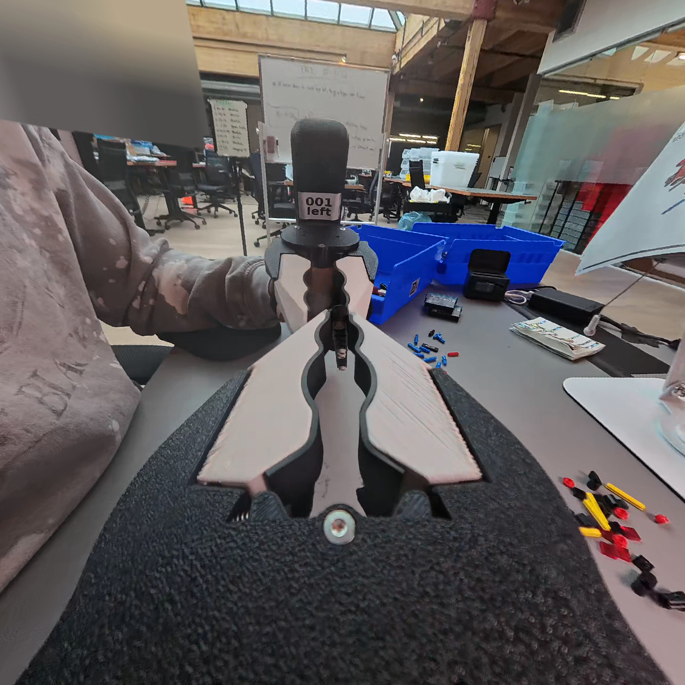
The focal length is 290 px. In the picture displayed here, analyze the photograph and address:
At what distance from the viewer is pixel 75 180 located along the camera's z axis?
11.39 inches

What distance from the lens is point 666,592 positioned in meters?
0.175

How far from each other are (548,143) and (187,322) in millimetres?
6413

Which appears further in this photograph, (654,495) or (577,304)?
(577,304)

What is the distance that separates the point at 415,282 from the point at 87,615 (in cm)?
54.4

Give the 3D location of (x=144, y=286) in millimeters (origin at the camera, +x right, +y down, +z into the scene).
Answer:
(-252, -72, 367)

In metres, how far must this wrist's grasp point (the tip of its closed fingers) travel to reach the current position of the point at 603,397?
0.365

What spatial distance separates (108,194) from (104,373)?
0.215 m

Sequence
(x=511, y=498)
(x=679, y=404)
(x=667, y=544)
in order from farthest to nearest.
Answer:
(x=679, y=404) → (x=667, y=544) → (x=511, y=498)

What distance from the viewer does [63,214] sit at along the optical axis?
281 millimetres

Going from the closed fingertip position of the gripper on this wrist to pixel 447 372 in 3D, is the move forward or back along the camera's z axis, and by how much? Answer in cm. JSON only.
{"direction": "forward", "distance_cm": 21.5}

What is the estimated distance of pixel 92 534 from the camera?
7.48 inches

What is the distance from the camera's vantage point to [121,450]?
0.807ft

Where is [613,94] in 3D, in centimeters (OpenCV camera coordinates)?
(353.8, -324.8, 375.7)

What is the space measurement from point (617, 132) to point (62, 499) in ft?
19.063

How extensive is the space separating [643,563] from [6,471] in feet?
1.341

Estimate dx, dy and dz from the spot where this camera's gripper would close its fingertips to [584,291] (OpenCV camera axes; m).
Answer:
(2.349, -0.479, 2.636)

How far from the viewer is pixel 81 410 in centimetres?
22.0

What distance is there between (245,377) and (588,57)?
646.4cm

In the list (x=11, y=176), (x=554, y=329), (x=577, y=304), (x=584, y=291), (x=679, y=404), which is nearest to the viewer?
(x=11, y=176)

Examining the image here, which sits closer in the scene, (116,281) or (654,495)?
(654,495)

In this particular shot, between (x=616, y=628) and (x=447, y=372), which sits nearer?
(x=616, y=628)

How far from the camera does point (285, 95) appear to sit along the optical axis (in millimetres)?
1994

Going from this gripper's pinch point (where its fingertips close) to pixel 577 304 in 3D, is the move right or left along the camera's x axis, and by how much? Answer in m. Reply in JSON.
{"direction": "right", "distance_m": 0.428}

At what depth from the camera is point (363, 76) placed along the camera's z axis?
200.9cm

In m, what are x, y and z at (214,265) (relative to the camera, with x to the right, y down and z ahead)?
(-0.170, -0.103, 0.382)

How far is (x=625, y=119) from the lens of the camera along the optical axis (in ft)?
11.779
